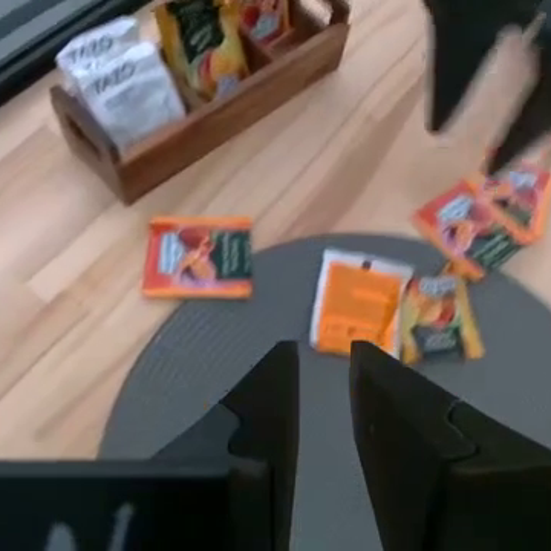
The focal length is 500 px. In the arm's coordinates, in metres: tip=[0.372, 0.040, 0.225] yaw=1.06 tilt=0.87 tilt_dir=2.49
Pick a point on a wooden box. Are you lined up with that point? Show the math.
Wooden box: pixel (195, 77)
Where the gripper would land if lowered vertically: (239, 488)
Offset right in the image ≈ -0.051 m
Offset up in the image ≈ 0.279 m
Image right, in the arm's axes = (cos(yaw), sin(yaw)) = (cos(1.06), sin(1.06)) = (0.489, 0.872)
Image up, in the arm's axes = (-sin(yaw), cos(yaw)) = (-0.872, 0.489)
Move = offset right * image right + offset up * image up = -0.051 * (0.489, 0.872) + 0.279 * (-0.872, 0.489) = (-0.268, 0.092) m
Target = tip + move = (0.372, 0.040) + (-0.268, 0.092) = (0.104, 0.132) m
Distance to move = sqrt((-0.268)^2 + 0.092^2) = 0.283 m
Lined up (within 0.02 m)? 0.283 >= 0.02, so no
